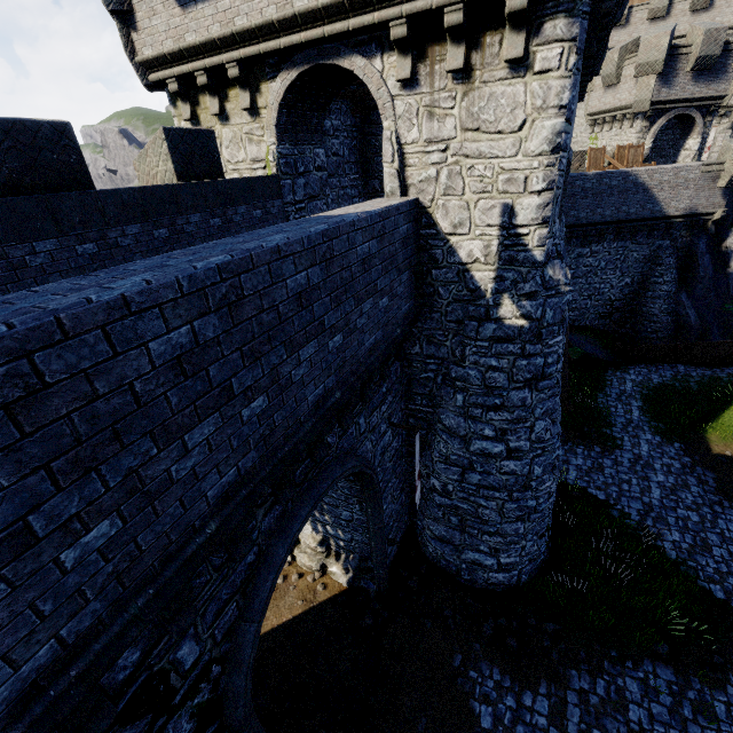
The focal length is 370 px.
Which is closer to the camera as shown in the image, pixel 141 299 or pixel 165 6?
pixel 141 299

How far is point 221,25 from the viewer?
7.80m

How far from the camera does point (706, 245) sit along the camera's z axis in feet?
72.1

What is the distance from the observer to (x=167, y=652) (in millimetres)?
4281

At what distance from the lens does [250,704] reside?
18.2ft

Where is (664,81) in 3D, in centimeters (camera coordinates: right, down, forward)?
(1746, -1666, 2145)

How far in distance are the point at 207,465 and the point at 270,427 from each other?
0.97m

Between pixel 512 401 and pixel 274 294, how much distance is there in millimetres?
6853

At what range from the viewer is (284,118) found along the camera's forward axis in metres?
8.85

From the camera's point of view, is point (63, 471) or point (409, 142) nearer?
point (63, 471)

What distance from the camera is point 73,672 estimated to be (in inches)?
110

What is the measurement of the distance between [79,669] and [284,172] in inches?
383

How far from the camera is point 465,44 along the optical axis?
21.4 ft

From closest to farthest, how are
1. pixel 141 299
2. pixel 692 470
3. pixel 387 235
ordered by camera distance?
pixel 141 299
pixel 387 235
pixel 692 470

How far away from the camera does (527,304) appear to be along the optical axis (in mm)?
8062

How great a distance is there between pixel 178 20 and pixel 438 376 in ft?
33.6

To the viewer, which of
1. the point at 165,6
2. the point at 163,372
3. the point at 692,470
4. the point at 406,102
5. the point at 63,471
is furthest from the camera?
the point at 692,470

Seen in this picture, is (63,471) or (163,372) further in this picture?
(163,372)

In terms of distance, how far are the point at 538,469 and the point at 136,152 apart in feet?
326

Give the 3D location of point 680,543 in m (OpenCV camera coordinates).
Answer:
(10.32, 5.81, 12.03)

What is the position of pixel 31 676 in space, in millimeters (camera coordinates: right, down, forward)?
(-2369, 2191, 2592)

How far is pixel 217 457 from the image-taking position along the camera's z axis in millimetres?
3863

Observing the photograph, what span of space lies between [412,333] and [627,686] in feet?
33.4
